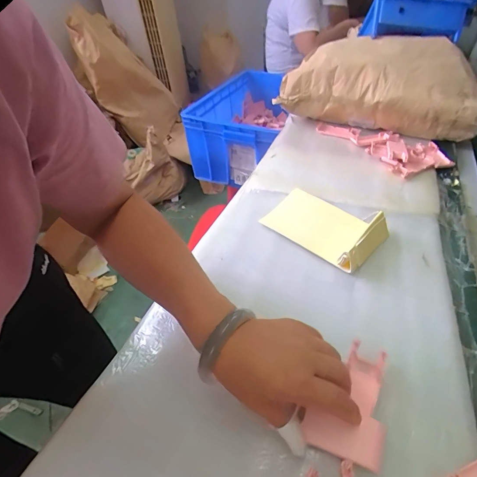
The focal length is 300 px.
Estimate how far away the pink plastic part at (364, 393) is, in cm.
30.1
